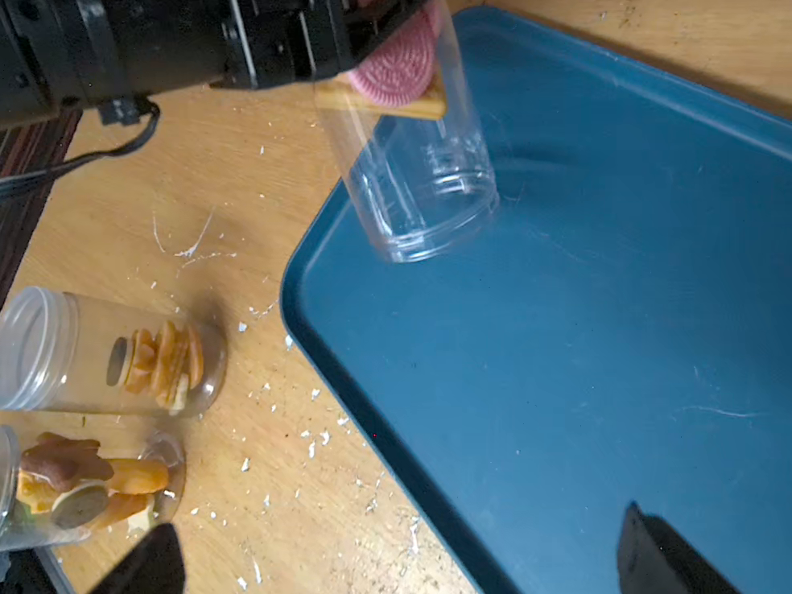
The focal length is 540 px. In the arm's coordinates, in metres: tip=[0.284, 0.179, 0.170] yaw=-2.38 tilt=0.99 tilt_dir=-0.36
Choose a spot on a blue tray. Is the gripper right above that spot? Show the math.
Blue tray: at (747, 332)
Where the gripper would land: (615, 511)
Gap right in the picture ≈ 0.059 m
Gap up in the picture ≈ 0.062 m
Picture right, in the arm's axes = (cos(yaw), sin(yaw)) = (cos(-2.38), sin(-2.38)) = (-0.724, -0.690)
Picture up, in the arm's axes = (-sin(yaw), cos(yaw)) = (0.690, -0.724)
Move = gap right × picture right + gap up × picture up = 0.059 × (-0.724, -0.690) + 0.062 × (0.690, -0.724) = (0.000, -0.086) m
Goal = tip + move = (0.284, 0.179) + (0.000, -0.086) = (0.284, 0.093) m
Distance to move = √(0.000² + (-0.086)²) = 0.086 m
Lined up (within 0.02 m)? 0.086 ≥ 0.02, so no
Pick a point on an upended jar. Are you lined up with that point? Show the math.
Upended jar: at (87, 355)
Where the gripper would land: (615, 511)
Gap right in the picture ≈ -0.256 m
Gap up in the picture ≈ 0.070 m
Picture right, in the arm's axes = (cos(yaw), sin(yaw)) = (cos(-2.38), sin(-2.38)) = (-0.724, -0.690)
Picture up, in the arm's axes = (-sin(yaw), cos(yaw)) = (0.690, -0.724)
Move = gap right × picture right + gap up × picture up = -0.256 × (-0.724, -0.690) + 0.070 × (0.690, -0.724) = (0.234, 0.126) m
Goal = tip + move = (0.284, 0.179) + (0.234, 0.126) = (0.518, 0.305) m
Distance to move = √(0.234² + 0.126²) = 0.266 m
Lined up (within 0.02 m)? 0.266 ≥ 0.02, so no
